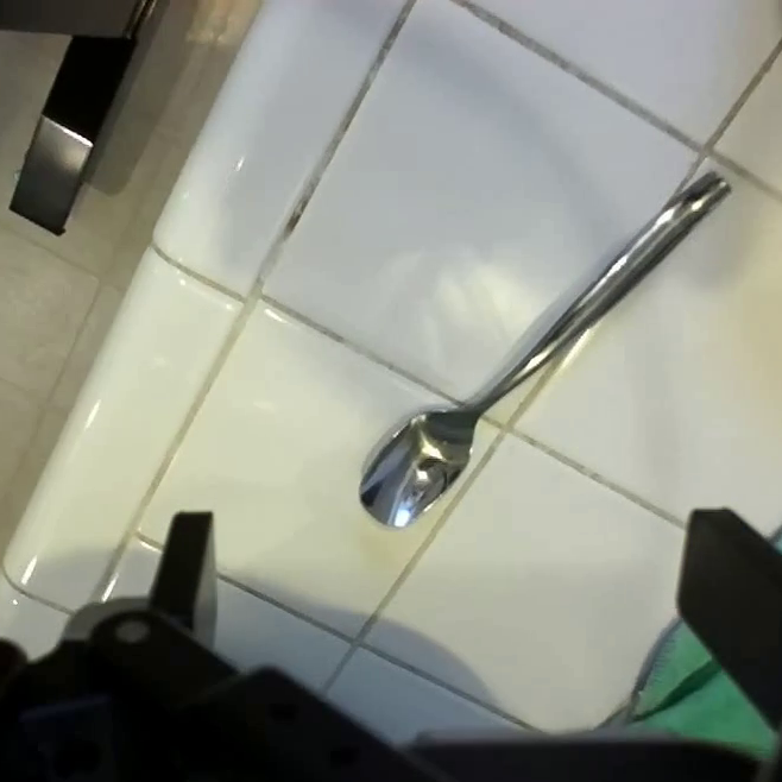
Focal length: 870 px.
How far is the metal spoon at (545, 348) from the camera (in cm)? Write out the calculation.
Real size ≈ 16.3 cm
Endpoints: (366, 510), (728, 185)
Apparent size = sqrt((728 - 366)^2 + (510 - 185)^2) = 486 px
Distance = focal length * real size / apparent size = 870 * 16.3 / 486 = 29.2 cm
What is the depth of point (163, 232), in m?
0.305
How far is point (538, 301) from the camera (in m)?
0.301
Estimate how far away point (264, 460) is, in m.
0.334
